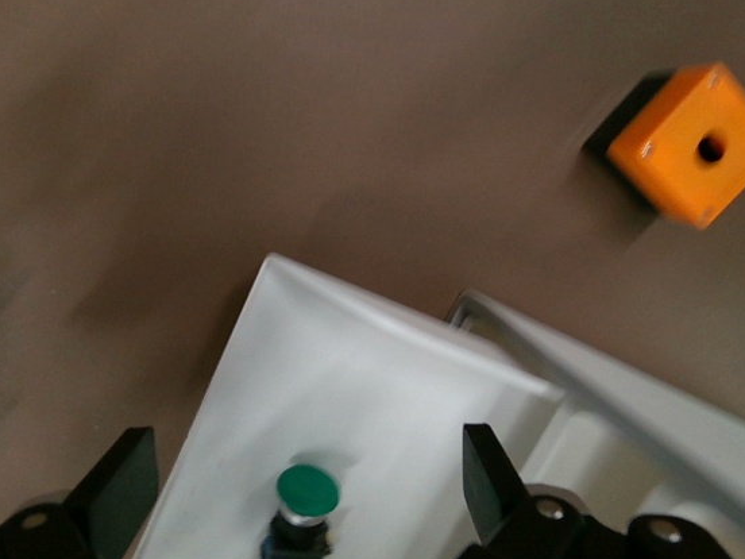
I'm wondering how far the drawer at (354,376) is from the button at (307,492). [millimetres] approximately 72 millimeters
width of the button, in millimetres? approximately 35 millimeters
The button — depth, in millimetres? approximately 305 millimeters
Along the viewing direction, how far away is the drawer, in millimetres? approximately 316 millimeters
